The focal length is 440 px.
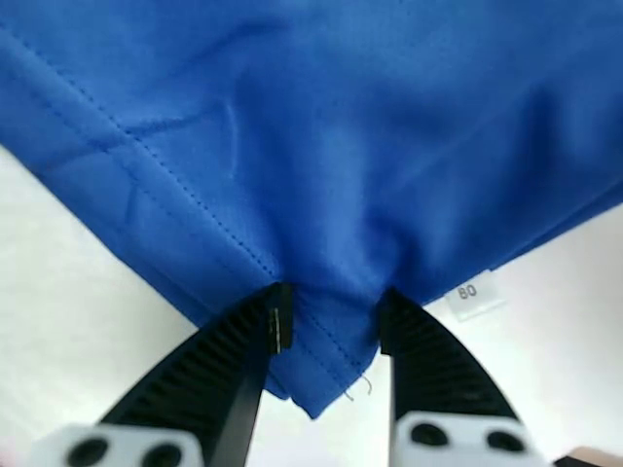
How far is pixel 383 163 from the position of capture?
119 mm

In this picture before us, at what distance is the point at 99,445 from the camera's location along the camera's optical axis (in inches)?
2.86

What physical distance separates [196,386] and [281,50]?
0.08 meters

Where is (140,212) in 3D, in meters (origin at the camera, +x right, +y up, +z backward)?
(-0.047, 0.006, -0.122)

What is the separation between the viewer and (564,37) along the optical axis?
0.10 metres

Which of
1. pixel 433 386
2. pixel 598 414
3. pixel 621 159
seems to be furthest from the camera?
pixel 598 414

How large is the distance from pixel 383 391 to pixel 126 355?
0.269ft

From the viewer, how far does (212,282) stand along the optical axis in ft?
0.42

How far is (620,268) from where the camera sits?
0.12 metres

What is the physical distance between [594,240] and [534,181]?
0.03m

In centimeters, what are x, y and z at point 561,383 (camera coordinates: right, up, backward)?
(8.0, -4.8, -14.2)

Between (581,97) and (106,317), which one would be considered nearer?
(581,97)

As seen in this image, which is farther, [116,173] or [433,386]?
[116,173]

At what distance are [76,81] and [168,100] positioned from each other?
24 millimetres

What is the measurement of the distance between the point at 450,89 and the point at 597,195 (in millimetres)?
47

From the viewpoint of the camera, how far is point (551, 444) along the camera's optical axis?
15.3cm

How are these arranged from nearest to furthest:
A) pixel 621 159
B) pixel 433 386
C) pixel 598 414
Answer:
pixel 433 386
pixel 621 159
pixel 598 414

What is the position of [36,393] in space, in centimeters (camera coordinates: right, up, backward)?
(-8.9, -5.2, -14.3)

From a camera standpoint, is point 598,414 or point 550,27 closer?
point 550,27

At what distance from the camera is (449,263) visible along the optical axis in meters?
0.12

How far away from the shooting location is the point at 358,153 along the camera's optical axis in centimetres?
11.7

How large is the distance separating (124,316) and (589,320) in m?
0.14

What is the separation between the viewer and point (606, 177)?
0.11m
